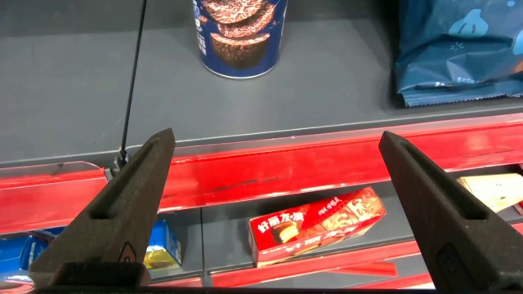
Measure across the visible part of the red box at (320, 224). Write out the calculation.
Real size ≈ 23.8 cm
Opposite edges: (255, 243), (384, 207)
Size in the image = √((384 − 255)² + (243 − 207)²) = 134 px
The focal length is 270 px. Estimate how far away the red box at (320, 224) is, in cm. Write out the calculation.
Depth = focal length × real size / size in the image = 270 × 23.8 / 134 = 48.0 cm
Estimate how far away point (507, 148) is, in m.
0.215
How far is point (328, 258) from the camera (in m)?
0.534
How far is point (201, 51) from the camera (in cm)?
21.4
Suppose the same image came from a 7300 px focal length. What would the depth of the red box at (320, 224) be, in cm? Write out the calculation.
Depth = focal length × real size / size in the image = 7300 × 23.8 / 134 = 1296.6 cm
